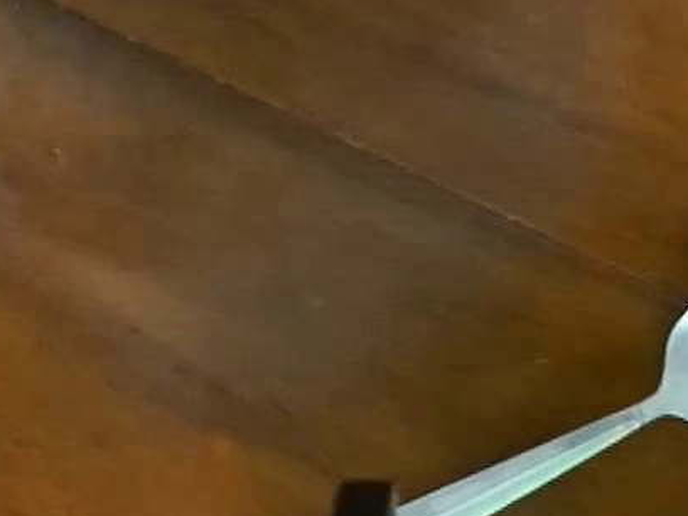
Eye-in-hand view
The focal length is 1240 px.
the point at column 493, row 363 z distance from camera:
288 mm
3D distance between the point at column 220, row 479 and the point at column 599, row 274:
103 mm
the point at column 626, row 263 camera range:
283 mm
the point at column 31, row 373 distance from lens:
312 mm
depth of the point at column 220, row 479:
301 mm
